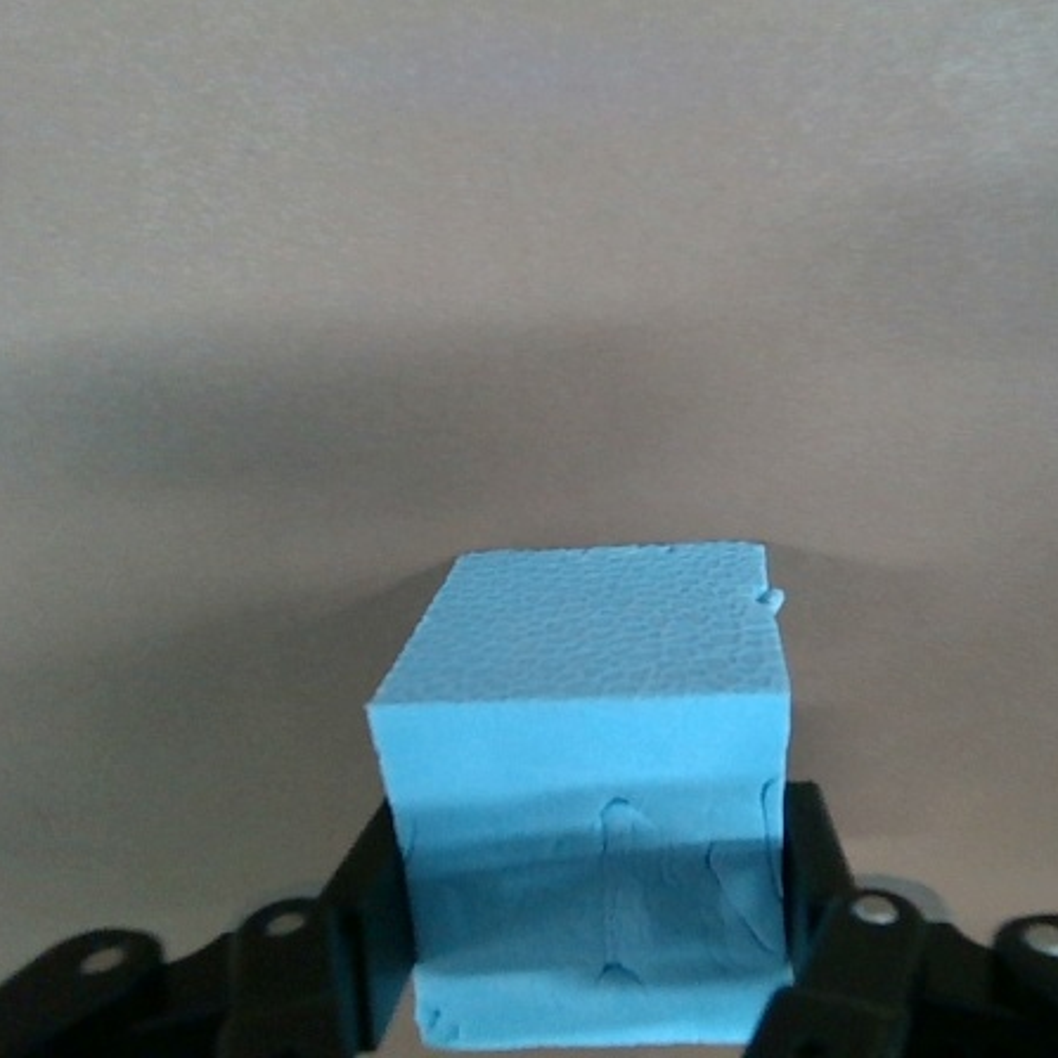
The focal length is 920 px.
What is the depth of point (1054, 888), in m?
0.191
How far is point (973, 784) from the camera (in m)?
0.185
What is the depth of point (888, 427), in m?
0.163
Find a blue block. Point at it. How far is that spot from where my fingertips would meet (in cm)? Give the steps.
Where the fingertips would meet: at (605, 827), depth ≈ 16.4 cm
Blue block: at (578, 713), depth ≈ 12.1 cm
Ahead = object depth - fingertip depth = 12.1 - 16.4 = -4.3 cm
Right of the fingertips ≈ -0.1 cm
Down from the fingertips ≈ -3.1 cm
Total distance = √(ahead² + right² + down²) = √((-4.3)² + (-0.1)² + (-3.1)²) = 5.3 cm
